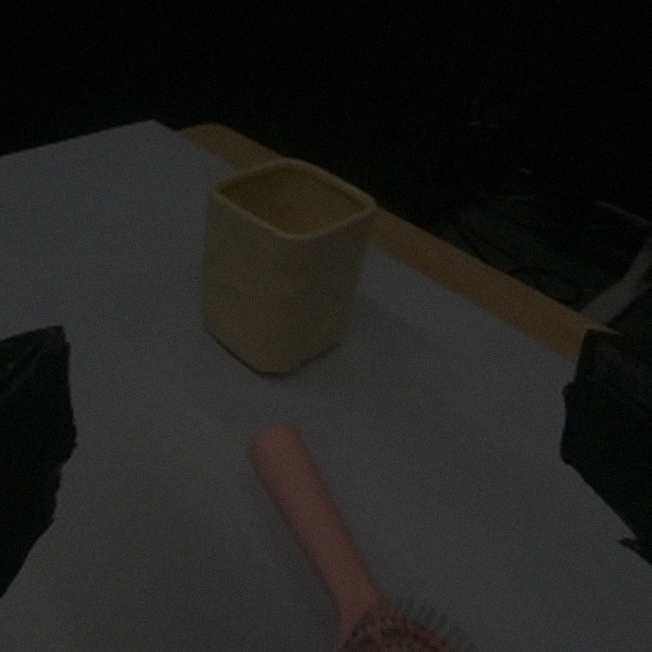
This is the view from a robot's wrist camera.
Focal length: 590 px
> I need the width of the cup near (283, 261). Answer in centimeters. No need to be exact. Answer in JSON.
{"result_cm": 10}
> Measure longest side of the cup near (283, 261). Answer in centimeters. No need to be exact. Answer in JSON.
{"result_cm": 14}
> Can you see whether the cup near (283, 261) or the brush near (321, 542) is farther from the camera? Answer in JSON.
{"result": "cup"}
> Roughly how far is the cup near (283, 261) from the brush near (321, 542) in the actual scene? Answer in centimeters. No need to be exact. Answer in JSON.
{"result_cm": 14}
